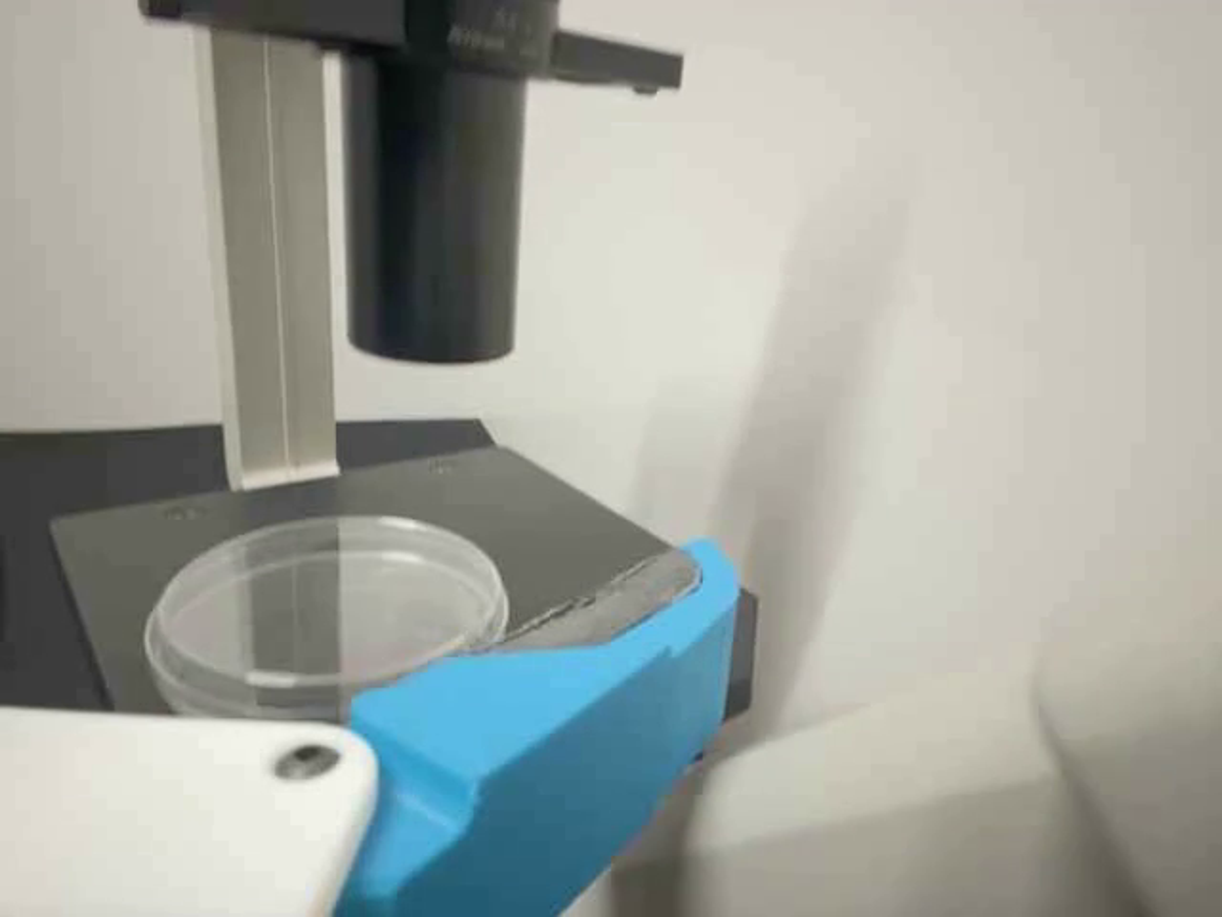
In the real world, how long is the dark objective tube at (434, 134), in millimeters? 66 millimeters
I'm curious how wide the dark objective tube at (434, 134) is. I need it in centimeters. 4.1 centimeters
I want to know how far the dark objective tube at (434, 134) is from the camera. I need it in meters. 0.191 meters
